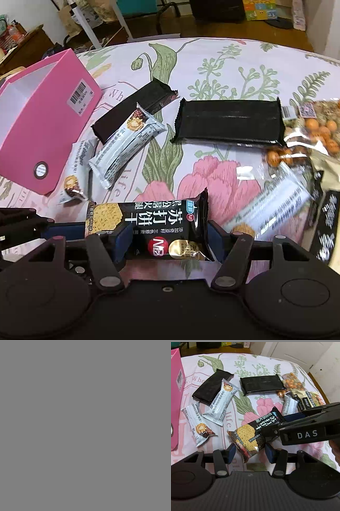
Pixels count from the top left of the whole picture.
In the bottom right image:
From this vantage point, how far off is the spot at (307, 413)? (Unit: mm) Roughly 170 mm from the viewpoint.
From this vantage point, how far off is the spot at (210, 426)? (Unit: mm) Roughly 182 mm from the viewpoint.
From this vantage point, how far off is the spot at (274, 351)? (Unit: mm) Roughly 968 mm from the viewpoint.
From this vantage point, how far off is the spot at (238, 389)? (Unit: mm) Roughly 231 mm from the viewpoint.
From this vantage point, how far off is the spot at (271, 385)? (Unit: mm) Roughly 249 mm from the viewpoint.
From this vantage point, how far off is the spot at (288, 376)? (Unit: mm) Roughly 298 mm from the viewpoint.
